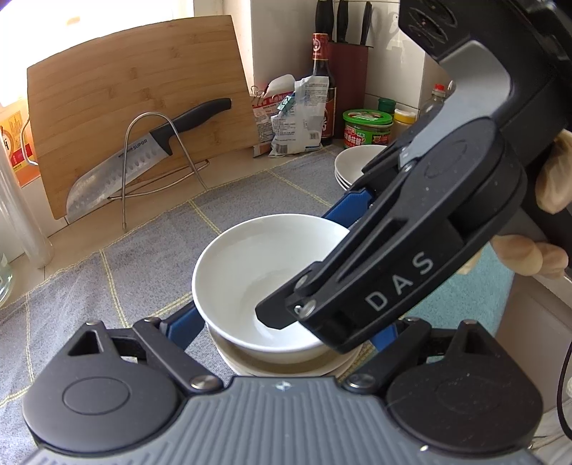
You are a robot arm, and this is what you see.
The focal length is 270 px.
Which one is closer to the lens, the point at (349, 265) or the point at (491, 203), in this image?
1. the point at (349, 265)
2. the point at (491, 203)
2.
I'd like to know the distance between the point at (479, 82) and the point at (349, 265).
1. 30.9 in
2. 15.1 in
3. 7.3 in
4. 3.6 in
4.
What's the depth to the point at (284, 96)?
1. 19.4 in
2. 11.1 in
1.
